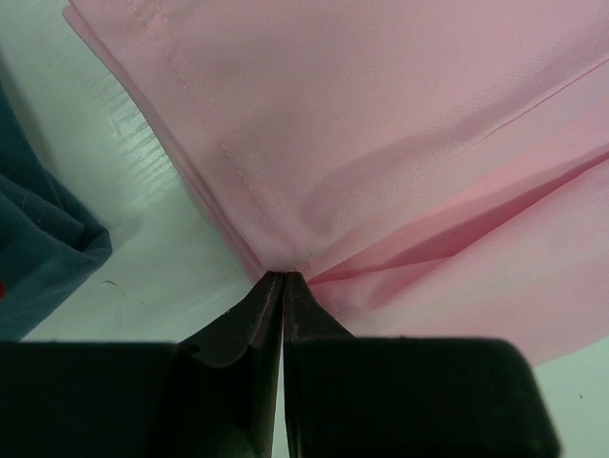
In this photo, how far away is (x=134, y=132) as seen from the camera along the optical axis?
135 millimetres

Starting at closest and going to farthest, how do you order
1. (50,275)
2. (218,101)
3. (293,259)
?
(50,275) → (218,101) → (293,259)

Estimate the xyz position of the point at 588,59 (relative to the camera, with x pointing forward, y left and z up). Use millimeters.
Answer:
(141, -104, 62)

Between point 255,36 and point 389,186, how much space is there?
0.071m

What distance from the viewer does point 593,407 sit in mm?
214

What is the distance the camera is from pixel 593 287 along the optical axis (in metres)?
0.172

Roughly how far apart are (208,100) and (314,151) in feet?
0.137

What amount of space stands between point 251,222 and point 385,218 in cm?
5.4

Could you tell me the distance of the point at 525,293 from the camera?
171mm

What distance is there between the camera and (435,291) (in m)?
0.166

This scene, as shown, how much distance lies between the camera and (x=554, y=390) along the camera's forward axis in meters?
0.205

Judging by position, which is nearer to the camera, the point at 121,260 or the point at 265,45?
the point at 265,45

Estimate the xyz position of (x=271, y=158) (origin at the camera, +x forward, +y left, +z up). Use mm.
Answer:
(142, 12, 26)

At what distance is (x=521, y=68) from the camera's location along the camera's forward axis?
13.9cm

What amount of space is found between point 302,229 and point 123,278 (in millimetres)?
76

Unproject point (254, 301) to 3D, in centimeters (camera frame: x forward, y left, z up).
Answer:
(10.8, 1.4, -2.1)

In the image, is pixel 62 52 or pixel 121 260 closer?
pixel 62 52

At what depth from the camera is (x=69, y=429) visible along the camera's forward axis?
0.096 feet

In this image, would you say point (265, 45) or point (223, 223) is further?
point (223, 223)

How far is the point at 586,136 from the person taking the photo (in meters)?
0.153

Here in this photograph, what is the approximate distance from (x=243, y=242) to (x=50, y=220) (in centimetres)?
6.6

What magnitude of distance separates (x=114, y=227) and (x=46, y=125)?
0.042 metres

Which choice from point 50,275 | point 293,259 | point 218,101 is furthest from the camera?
point 293,259
